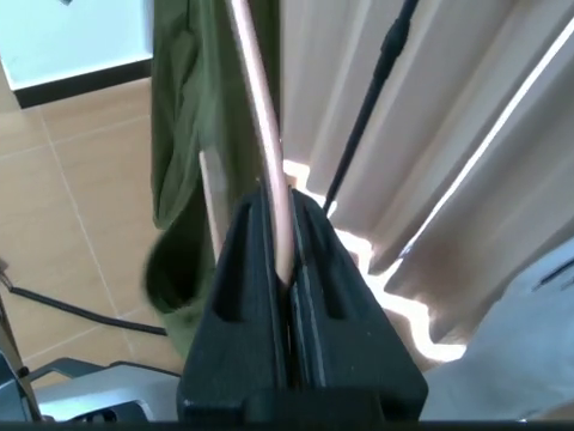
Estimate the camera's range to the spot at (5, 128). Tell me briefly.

The spot at (5, 128) appears at a camera distance of 1.462 meters.

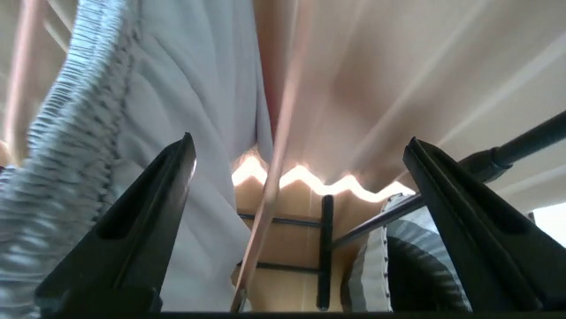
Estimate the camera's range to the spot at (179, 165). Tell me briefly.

The spot at (179, 165) appears at a camera distance of 0.122 meters.

